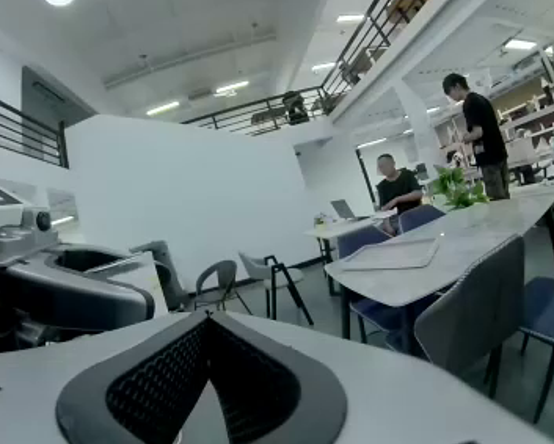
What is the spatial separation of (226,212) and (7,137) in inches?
144.10

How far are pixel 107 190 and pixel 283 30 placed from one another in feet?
21.239

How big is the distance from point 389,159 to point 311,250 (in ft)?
6.683

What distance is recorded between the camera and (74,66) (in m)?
3.450

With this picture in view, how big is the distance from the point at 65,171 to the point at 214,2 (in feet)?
17.436

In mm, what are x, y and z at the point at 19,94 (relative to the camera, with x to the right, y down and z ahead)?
(-4113, -2079, 2039)

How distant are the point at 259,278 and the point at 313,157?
5.409 meters

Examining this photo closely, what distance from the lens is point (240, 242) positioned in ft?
12.335

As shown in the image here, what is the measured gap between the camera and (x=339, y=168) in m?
7.062

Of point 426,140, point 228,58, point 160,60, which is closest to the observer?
point 426,140

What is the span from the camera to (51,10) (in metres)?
2.170

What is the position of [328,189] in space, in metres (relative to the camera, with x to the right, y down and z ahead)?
(1.505, -0.926, 6.954)

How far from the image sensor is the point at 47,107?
3.753m

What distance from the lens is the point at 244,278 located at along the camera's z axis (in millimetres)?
4110

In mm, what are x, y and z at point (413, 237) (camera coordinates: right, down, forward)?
(751, 95, 1293)

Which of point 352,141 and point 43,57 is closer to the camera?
point 43,57

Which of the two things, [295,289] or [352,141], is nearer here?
[295,289]

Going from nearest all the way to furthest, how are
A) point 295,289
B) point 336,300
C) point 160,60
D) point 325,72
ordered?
1. point 295,289
2. point 336,300
3. point 160,60
4. point 325,72

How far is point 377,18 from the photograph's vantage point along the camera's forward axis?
10.314 ft

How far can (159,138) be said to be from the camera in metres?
3.421

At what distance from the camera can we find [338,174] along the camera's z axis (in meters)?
7.042

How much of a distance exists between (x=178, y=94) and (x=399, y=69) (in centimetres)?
695.9

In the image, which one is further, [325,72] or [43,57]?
[325,72]
